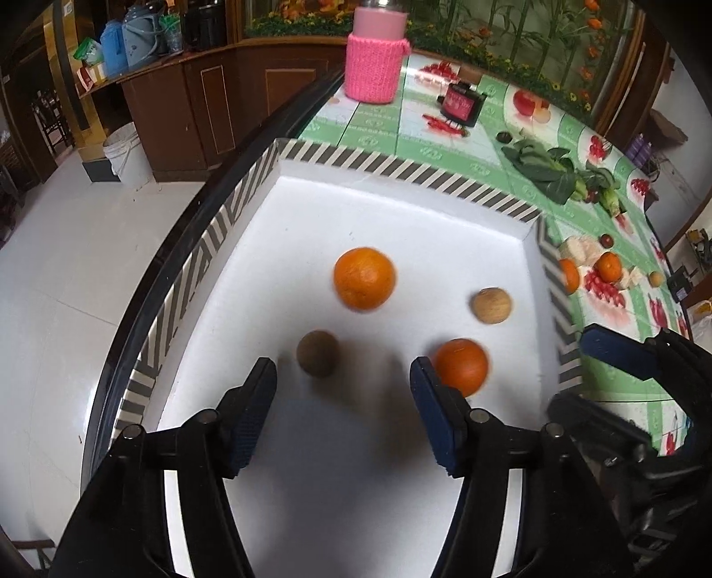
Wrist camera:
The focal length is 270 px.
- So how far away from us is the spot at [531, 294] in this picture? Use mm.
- It's roughly 173 millimeters from the lens.
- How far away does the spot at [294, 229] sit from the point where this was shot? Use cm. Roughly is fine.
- I'd estimate 18 centimeters.
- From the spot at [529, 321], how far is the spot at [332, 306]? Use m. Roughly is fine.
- Best guess: 0.14 meters.
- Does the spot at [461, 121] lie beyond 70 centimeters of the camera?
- No
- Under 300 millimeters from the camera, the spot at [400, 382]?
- Yes
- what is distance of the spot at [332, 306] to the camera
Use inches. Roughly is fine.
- Somewhere near 6 inches.
